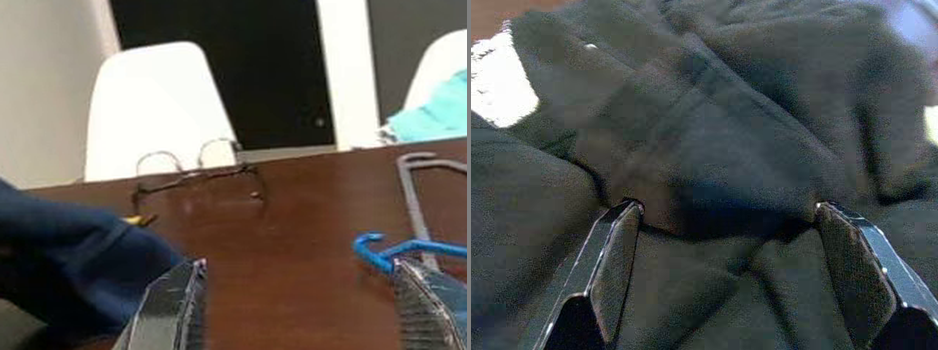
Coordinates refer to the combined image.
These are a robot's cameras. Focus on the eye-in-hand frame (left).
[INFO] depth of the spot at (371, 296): 39.1 cm.
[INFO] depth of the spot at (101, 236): 42.1 cm.
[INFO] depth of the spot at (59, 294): 40.7 cm.
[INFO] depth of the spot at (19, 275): 40.3 cm.
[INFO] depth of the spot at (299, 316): 38.5 cm.
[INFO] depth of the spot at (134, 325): 8.6 cm.
